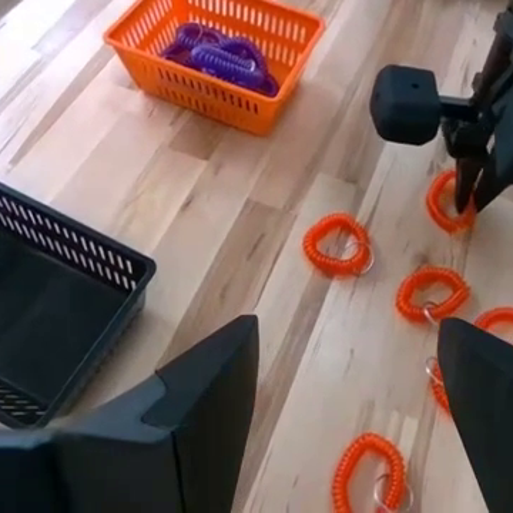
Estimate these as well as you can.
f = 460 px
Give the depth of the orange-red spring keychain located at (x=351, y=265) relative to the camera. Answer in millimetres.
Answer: 351 millimetres from the camera.
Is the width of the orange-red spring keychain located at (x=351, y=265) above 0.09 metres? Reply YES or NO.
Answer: NO
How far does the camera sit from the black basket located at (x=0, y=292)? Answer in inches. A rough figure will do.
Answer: Depth: 12 inches.
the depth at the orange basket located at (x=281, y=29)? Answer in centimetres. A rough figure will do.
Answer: About 42 centimetres from the camera.
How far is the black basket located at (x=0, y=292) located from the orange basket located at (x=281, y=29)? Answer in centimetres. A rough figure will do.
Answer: Best guess: 32 centimetres.
